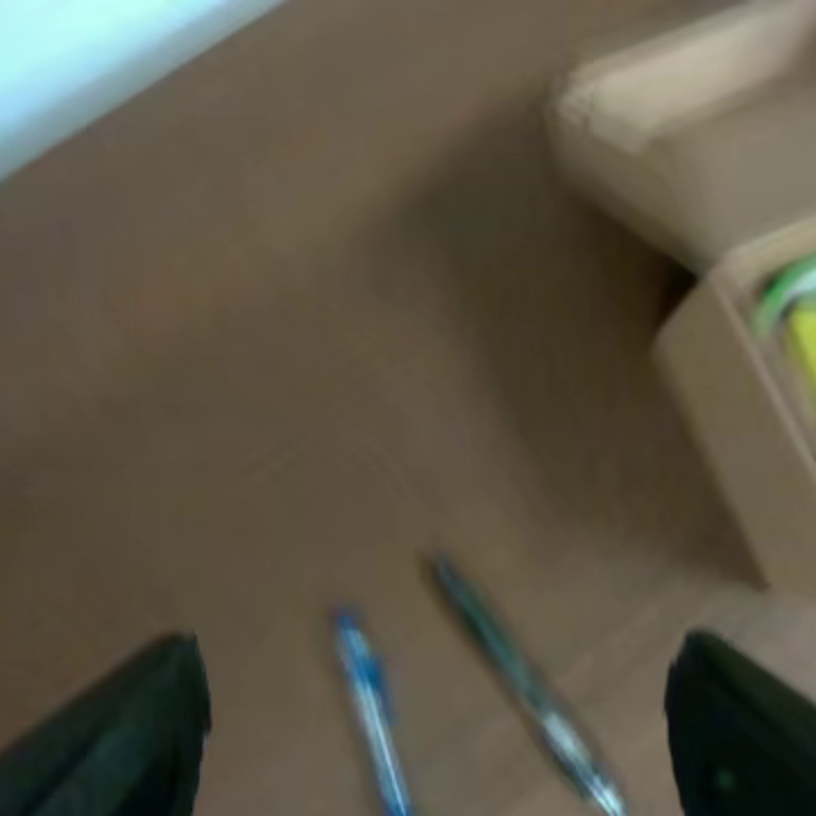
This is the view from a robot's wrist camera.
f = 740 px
Camera distance of the blue pen at (x=354, y=653)?
(a) 34.1 centimetres
(b) 154.9 centimetres
(c) 72.7 centimetres
(d) 330.3 centimetres
a
How far do I shift left or right to line up with the blue pen at (x=354, y=653)?
(a) 4.4 centimetres left
(b) 4.4 centimetres right
a
